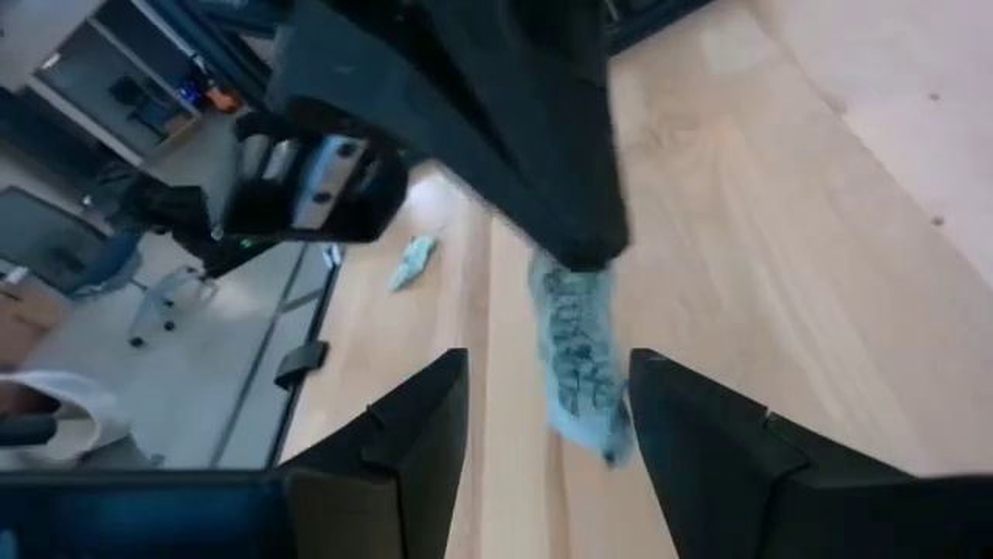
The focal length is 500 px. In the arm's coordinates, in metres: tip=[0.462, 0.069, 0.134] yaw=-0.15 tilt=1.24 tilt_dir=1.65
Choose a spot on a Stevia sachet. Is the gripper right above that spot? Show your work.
Stevia sachet: pixel (576, 345)
Going straight down, the gripper lands at: (546, 367)
Gap right in the image ≈ 0.009 m
Gap up in the image ≈ -0.001 m
Image right, in the arm's axes = (cos(yaw), sin(yaw)) = (cos(-0.15), sin(-0.15)) = (0.989, -0.149)
Image up, in the arm's axes = (-sin(yaw), cos(yaw)) = (0.149, 0.989)
Move = gap right * image right + gap up * image up = 0.009 * (0.989, -0.149) + (-0.001) * (0.149, 0.989) = (0.009, -0.002) m
Target = tip + move = (0.462, 0.069) + (0.009, -0.002) = (0.471, 0.067) m
Distance to move = sqrt(0.009^2 + (-0.002)^2) = 0.009 m
Lined up (within 0.02 m)? 0.009 < 0.02, so yes
